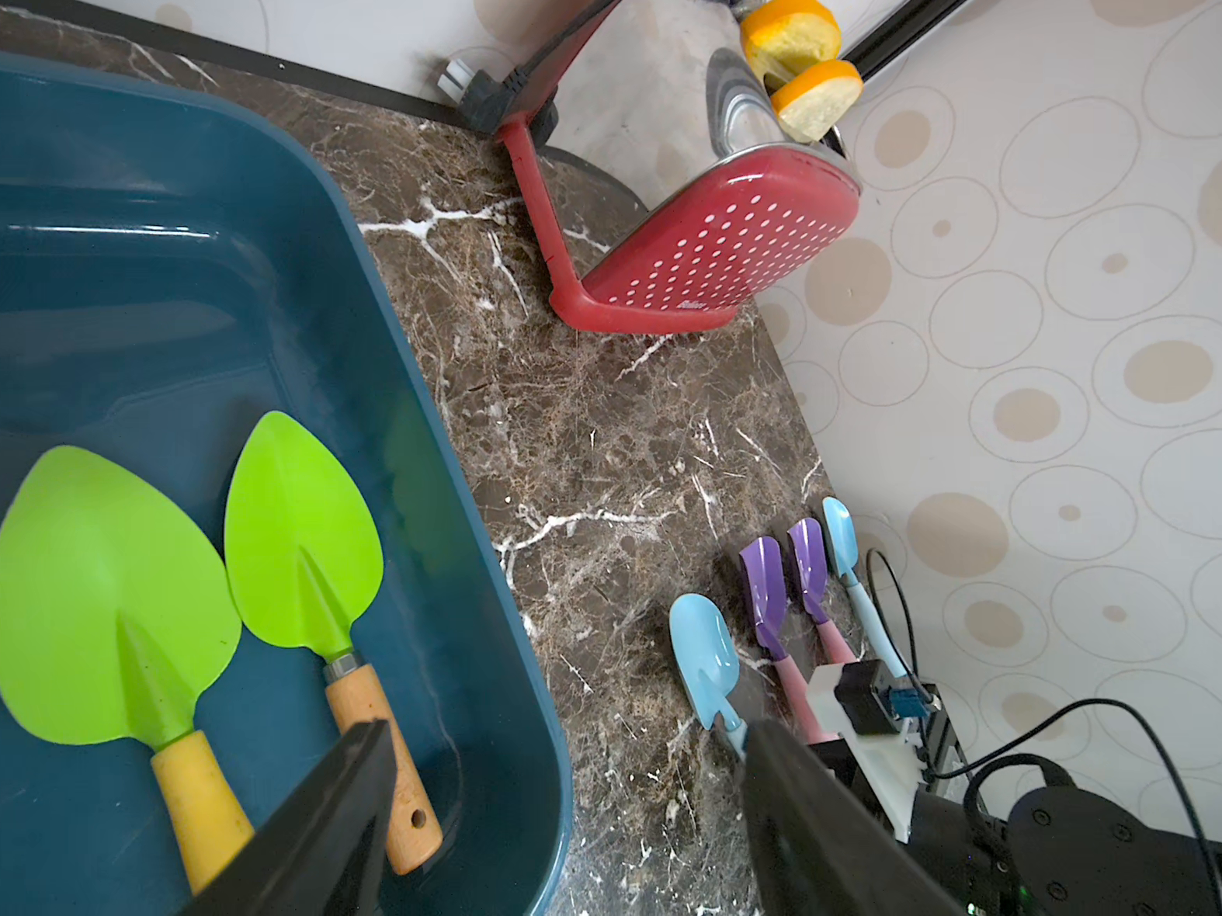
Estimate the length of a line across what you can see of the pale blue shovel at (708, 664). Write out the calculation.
True size ≈ 12.5 cm
Opposite edges: (686, 594), (736, 752)
Apparent size = √((736 - 686)² + (752 - 594)²) = 166 px
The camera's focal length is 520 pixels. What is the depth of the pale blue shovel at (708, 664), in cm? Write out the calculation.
Depth = focal length × true size / apparent size = 520 × 12.5 / 166 = 39.2 cm
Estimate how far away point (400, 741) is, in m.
0.238
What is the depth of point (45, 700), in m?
0.181
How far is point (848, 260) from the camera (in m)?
0.694
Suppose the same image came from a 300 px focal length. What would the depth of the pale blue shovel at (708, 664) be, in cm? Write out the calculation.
Depth = focal length × true size / apparent size = 300 × 12.5 / 166 = 22.6 cm
